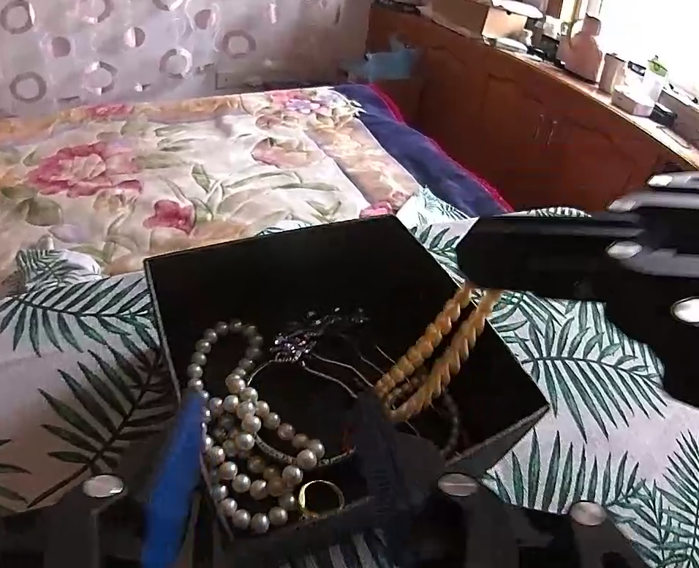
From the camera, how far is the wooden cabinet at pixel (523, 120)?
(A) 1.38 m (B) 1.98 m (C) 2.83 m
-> A
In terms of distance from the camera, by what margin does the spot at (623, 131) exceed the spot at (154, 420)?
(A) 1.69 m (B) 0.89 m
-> B
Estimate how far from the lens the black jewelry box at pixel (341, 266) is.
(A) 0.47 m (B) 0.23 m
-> B
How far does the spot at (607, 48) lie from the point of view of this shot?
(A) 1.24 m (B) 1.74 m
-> A
